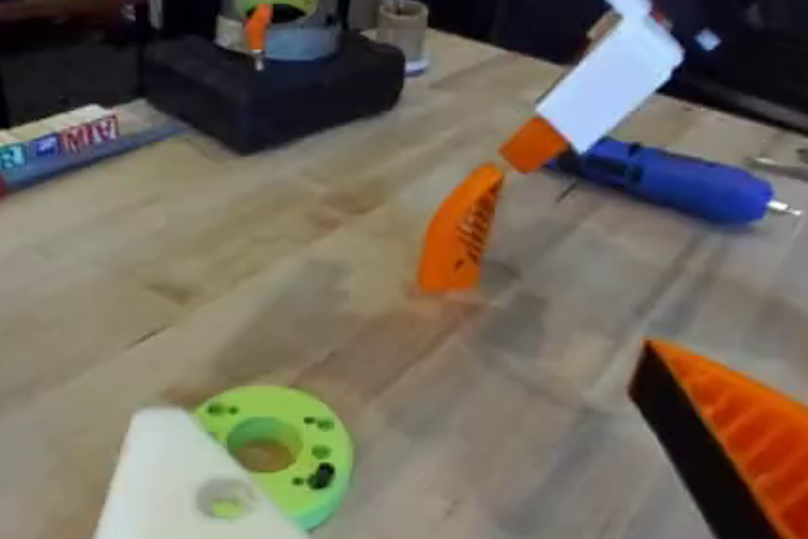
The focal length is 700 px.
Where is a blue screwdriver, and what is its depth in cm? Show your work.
Location: (715, 192)
Edge pixels: (670, 207), (683, 155)
Size in pixels = sqrt((683 - 670)^2 + (207 - 155)^2) = 54 px
Real size ≈ 4.5 cm
Depth = focal length * real size / size in pixels = 700 * 4.5 / 54 = 58.3 cm
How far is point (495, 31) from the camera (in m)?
1.71
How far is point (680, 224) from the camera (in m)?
0.60
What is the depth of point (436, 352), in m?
0.44
